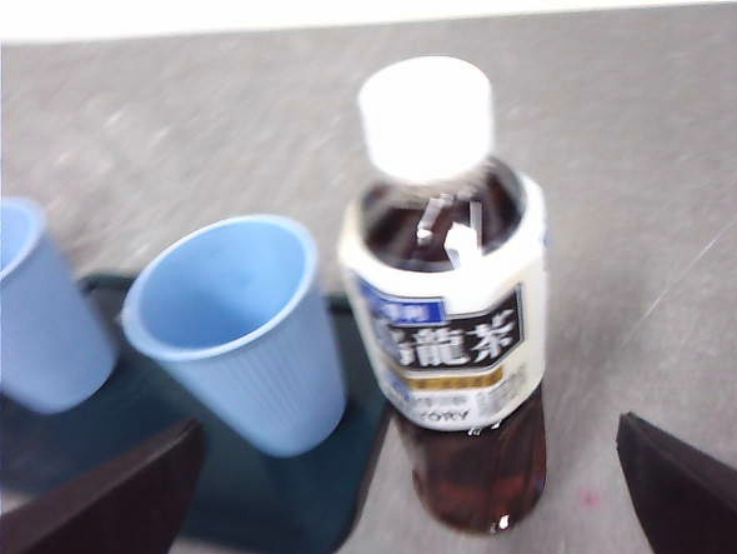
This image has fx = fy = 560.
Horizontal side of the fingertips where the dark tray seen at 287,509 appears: left
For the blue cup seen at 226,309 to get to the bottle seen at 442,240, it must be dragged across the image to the right.
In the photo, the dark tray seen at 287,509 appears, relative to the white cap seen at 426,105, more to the left.
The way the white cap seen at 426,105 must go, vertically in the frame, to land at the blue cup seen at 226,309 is down.
